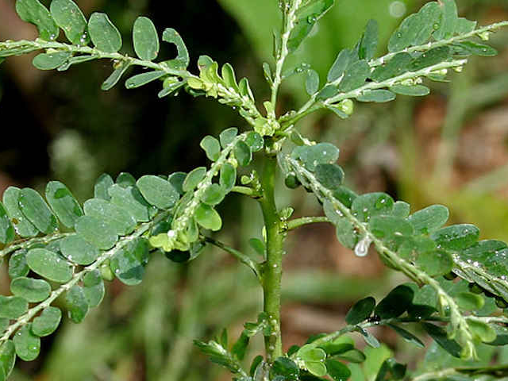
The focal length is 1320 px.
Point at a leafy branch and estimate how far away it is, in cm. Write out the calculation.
Pixel: (370, 236)
Opposite edges: (296, 150), (473, 356)
Apparent size = √((473 − 296)² + (356 − 150)²) = 272 px
Real size ≈ 3.6 cm
Depth = focal length × real size / apparent size = 1320 × 3.6 / 272 = 17.5 cm
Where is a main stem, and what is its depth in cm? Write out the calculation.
Pixel: (272, 258)
Opposite edges: (268, 155), (274, 359)
Apparent size = √((274 − 268)² + (359 − 155)²) = 204 px
Real size ≈ 3.0 cm
Depth = focal length × real size / apparent size = 1320 × 3.0 / 204 = 19.4 cm
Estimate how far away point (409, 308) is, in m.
0.199
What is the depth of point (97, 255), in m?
0.181
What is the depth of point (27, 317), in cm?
18.1
